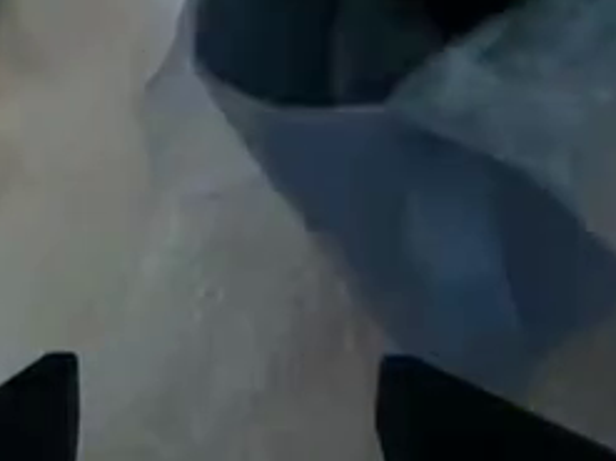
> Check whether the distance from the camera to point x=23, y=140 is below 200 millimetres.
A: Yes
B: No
B
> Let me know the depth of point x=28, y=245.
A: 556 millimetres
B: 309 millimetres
B
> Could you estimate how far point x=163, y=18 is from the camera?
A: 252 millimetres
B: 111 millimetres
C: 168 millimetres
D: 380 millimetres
D
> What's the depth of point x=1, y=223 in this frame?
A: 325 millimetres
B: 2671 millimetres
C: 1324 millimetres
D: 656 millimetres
A
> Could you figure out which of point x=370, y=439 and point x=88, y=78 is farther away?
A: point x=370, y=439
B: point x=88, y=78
B
